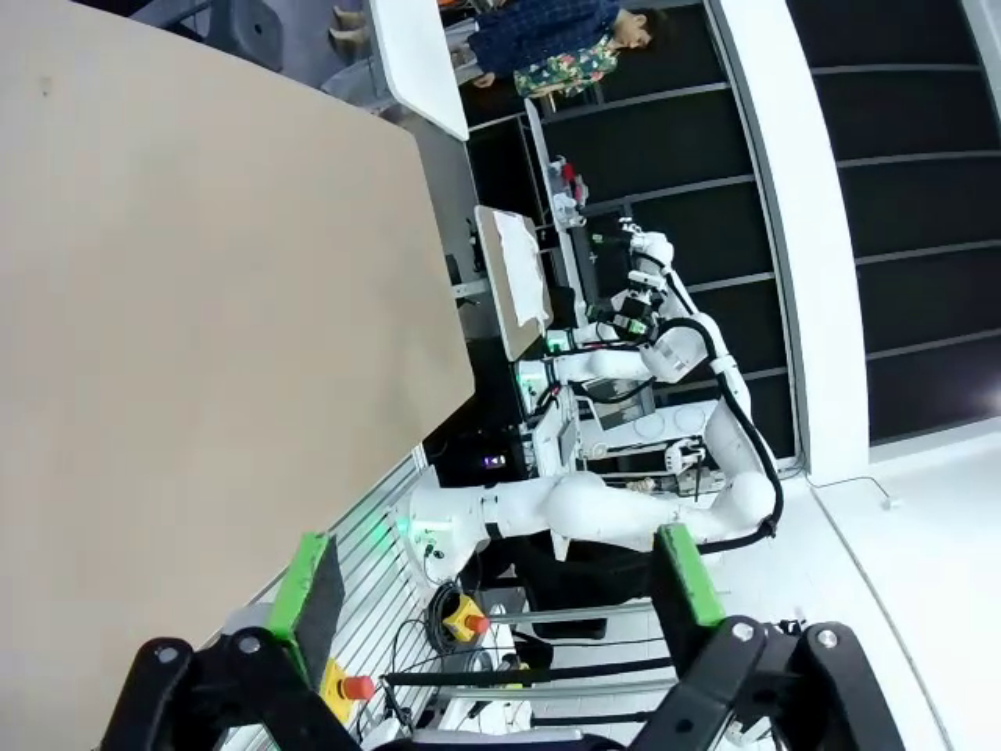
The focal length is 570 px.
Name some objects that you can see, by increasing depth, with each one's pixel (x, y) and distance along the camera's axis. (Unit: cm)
1. white table: [410, 41]; 124.0 cm
2. gray chair: [252, 30]; 133.1 cm
3. white paper sheet: [520, 247]; 243.1 cm

